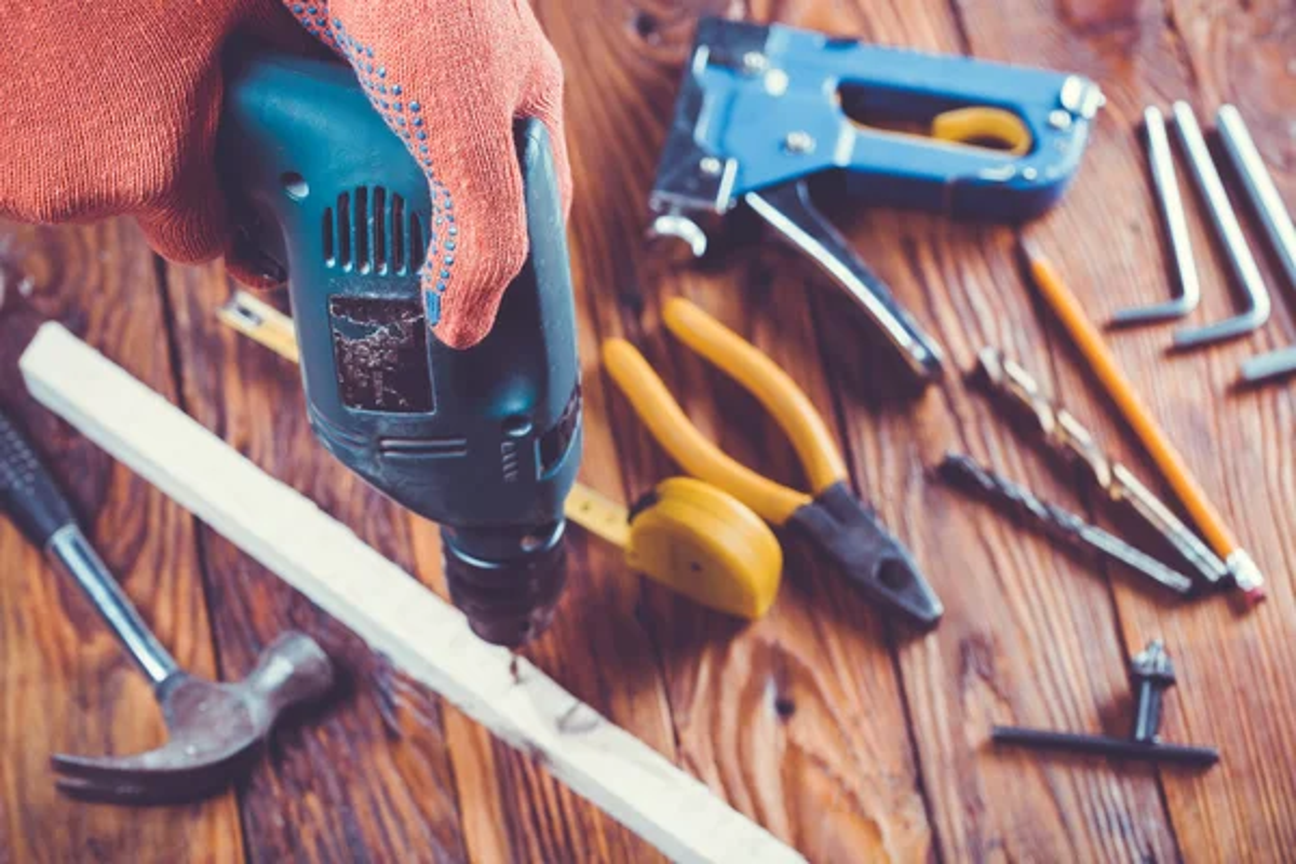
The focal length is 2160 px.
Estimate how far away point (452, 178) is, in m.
0.611
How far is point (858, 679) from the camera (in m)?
0.807
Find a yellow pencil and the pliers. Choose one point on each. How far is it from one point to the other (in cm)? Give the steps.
Yellow pencil: at (1143, 420), depth: about 83.8 cm
Pliers: at (763, 493), depth: about 81.4 cm
Offset across the image: about 15.1 cm
Depth offset = 83.8 - 81.4 = 2.4 cm
Straight-line distance = sqrt(offset across the image^2 + depth offset^2) = sqrt(15.1^2 + 2.4^2) = 15.3 cm
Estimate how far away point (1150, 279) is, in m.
0.878
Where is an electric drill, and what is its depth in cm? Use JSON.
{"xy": [383, 335], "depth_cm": 65.5}
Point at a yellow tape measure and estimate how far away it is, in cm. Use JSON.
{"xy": [646, 534], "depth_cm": 80.0}
